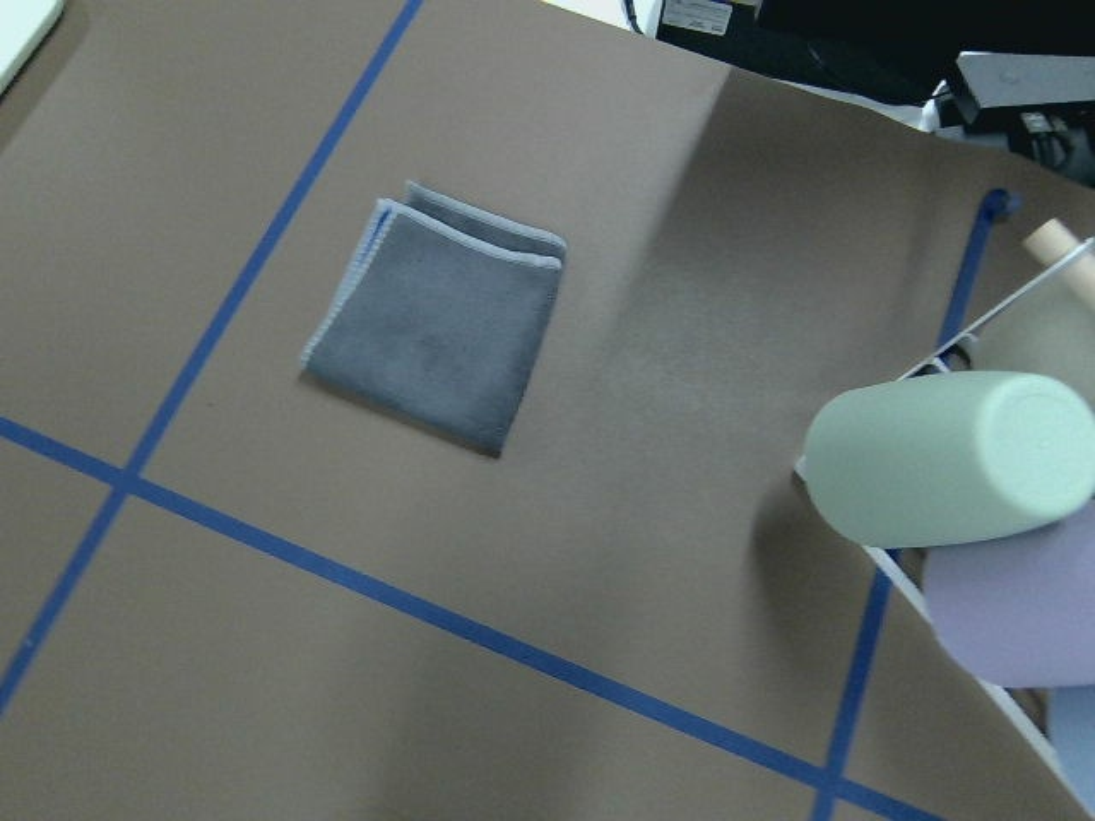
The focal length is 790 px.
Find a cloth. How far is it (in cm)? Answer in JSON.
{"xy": [437, 315], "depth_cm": 45.7}
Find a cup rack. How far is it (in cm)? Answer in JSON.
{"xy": [952, 630], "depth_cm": 34.8}
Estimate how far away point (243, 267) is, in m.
0.48
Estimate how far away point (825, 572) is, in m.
0.42
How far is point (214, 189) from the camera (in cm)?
49.3
